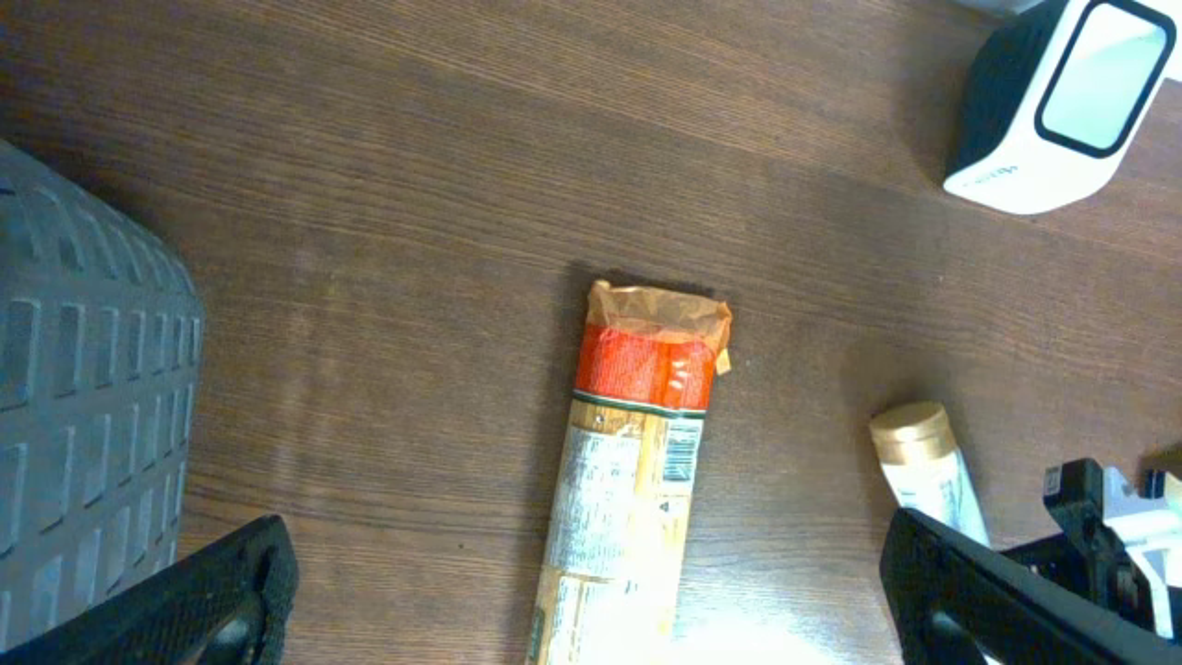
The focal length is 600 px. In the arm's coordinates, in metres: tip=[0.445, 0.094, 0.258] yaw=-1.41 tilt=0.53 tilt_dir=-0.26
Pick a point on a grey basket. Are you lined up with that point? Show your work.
Grey basket: at (100, 305)
Spot straight below the gripper: (486, 398)
Offset right in the picture ≈ -0.131 m
Offset up in the picture ≈ 0.043 m
Picture right, in the arm's axes = (cos(yaw), sin(yaw)) = (cos(-1.41), sin(-1.41)) = (0.160, -0.987)
Picture up, in the arm's axes = (-sin(yaw), cos(yaw)) = (0.987, 0.160)
Move = offset right × picture right + offset up × picture up = -0.131 × (0.160, -0.987) + 0.043 × (0.987, 0.160) = (0.021, 0.136) m
Target = tip + move = (0.445, 0.094) + (0.021, 0.136) = (0.466, 0.230) m
Distance to move = √(0.021² + 0.136²) = 0.138 m
Lined up (within 0.02 m)? 0.138 ≥ 0.02, so no
